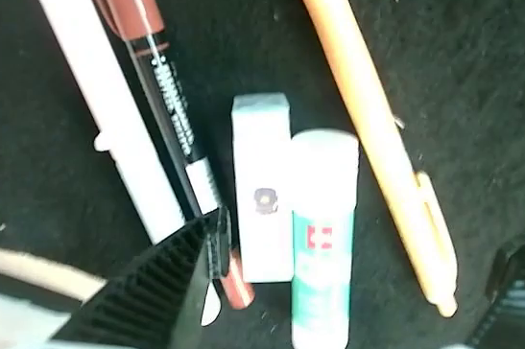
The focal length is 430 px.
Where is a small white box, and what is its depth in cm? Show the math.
Location: (263, 186)
Endpoints: (259, 94), (266, 282)
Size in the image = sqrt((266 - 259)**2 + (282 - 94)**2) = 188 px
Actual size ~ 6.2 cm
Distance = focal length * actual size / size in the image = 430 * 6.2 / 188 = 14.2 cm
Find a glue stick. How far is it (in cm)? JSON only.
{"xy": [323, 243], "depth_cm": 13.4}
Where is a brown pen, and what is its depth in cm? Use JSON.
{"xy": [148, 51], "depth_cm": 12.2}
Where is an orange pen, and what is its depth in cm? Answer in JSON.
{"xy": [367, 109], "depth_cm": 12.9}
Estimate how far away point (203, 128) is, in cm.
14.2
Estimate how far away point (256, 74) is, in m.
0.14
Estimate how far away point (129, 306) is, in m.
0.09
